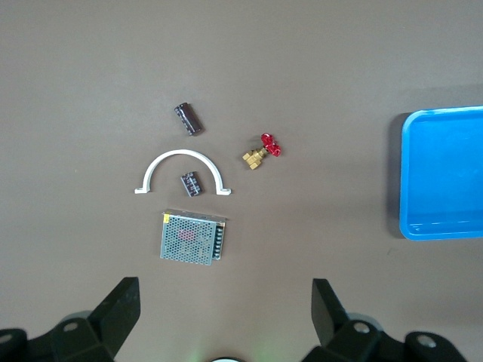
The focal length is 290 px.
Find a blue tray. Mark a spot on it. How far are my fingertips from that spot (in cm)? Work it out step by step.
Where the fingertips would meet: pixel (225, 294), depth ≈ 16.4 cm
Blue tray: pixel (445, 227), depth ≈ 60.7 cm
Ahead = object depth − fingertip depth = 60.7 − 16.4 = 44.3 cm
Right of the fingertips ≈ 43.3 cm
Down from the fingertips ≈ 2.9 cm
Straight-line distance = √(ahead² + right² + down²) = √(44.3² + 43.3² + 2.9²) = 62.0 cm
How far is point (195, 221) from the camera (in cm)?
60.3
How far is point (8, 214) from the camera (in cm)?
65.2
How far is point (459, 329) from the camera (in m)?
0.665
